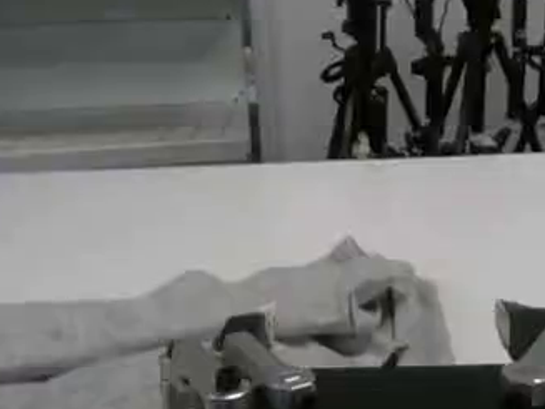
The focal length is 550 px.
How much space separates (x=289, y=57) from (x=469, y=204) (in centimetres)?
113.2

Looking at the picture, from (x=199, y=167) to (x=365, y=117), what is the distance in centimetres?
49.0

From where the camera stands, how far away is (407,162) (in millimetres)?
674

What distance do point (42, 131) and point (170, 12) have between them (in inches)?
15.65

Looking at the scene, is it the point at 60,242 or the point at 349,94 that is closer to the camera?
the point at 60,242

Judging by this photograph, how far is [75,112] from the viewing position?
4.623 feet

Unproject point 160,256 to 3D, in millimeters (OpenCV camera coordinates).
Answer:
(-90, 43, 488)

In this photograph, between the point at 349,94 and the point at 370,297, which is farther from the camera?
the point at 349,94

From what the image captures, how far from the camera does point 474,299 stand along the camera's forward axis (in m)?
0.367

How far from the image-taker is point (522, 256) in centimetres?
41.7

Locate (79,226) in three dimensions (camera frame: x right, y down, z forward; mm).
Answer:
(-179, 20, 567)

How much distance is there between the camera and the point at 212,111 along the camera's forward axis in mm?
1349

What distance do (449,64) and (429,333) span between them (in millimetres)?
963

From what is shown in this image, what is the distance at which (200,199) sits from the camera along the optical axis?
24.05 inches

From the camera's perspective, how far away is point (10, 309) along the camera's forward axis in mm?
402

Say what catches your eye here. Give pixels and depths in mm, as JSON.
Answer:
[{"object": "shirt", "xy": [89, 344], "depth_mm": 349}]

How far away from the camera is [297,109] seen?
161.5 cm

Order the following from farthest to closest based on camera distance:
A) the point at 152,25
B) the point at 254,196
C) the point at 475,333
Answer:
the point at 152,25 > the point at 254,196 > the point at 475,333
